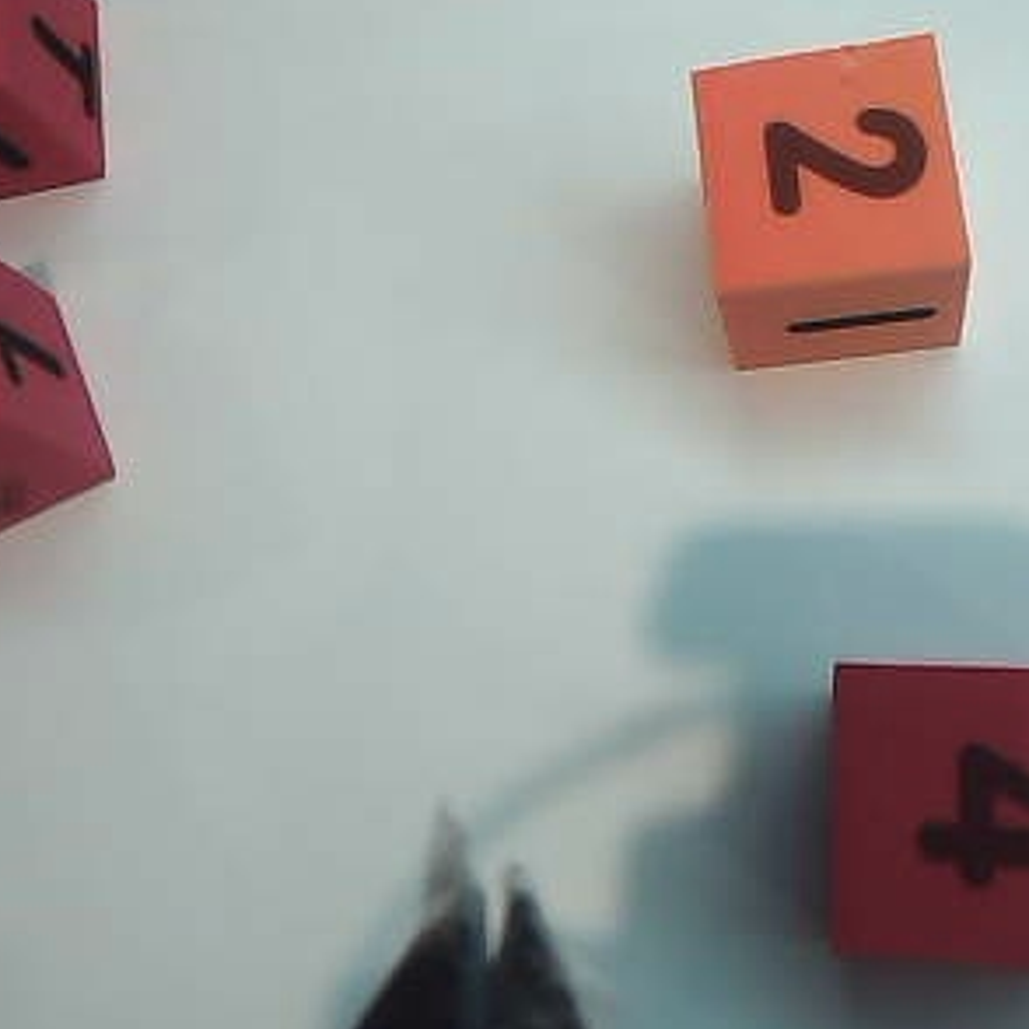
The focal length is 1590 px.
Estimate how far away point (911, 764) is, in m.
0.278
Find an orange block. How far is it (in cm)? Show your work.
Position in the image: (831, 162)
Edge pixels: (815, 55), (853, 354)
Size in the image = sqrt((853 - 815)^2 + (354 - 55)^2) = 301 px
True size: about 6.5 cm
Depth = focal length * true size / size in the image = 1590 * 6.5 / 301 = 34.3 cm
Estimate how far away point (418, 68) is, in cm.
39.6
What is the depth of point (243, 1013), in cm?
32.8
